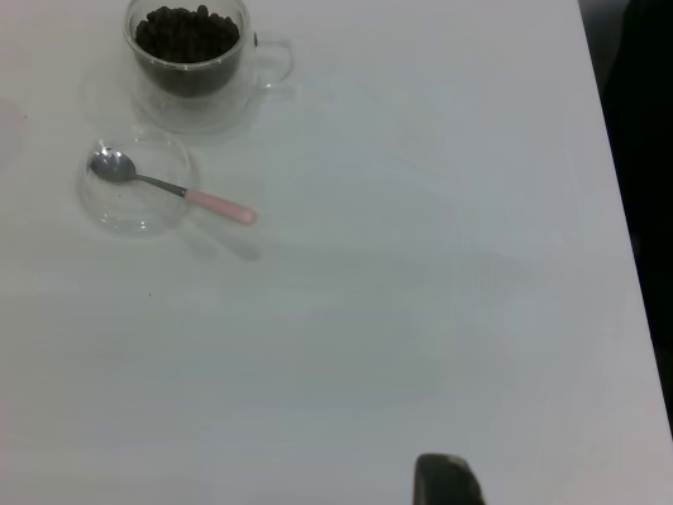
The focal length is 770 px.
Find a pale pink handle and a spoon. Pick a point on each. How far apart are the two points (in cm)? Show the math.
Pale pink handle: pixel (228, 209), depth ~ 54.0 cm
Spoon: pixel (110, 165), depth ~ 55.9 cm
Offset across the image ~ 9.3 cm
Depth offset = 55.9 - 54.0 = 1.9 cm
Distance = sqrt(offset across the image**2 + depth offset**2) = sqrt(9.3**2 + 1.9**2) = 9.5 cm
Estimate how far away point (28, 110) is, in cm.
58.0
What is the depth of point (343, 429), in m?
0.476
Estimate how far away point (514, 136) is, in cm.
59.1
